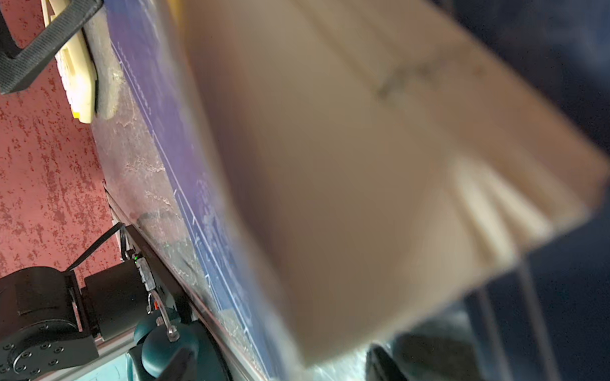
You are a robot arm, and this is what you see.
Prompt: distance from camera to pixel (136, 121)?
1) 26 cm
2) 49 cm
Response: 1

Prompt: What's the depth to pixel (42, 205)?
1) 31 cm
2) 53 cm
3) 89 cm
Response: 2

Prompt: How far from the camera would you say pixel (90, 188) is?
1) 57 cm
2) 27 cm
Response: 1

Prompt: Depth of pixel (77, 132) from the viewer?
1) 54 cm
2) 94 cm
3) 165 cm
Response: 1

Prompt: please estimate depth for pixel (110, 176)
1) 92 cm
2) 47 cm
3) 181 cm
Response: 2

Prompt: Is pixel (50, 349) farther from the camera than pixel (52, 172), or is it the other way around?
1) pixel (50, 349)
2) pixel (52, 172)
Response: 2

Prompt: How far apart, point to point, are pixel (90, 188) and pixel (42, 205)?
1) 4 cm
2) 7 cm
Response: 2

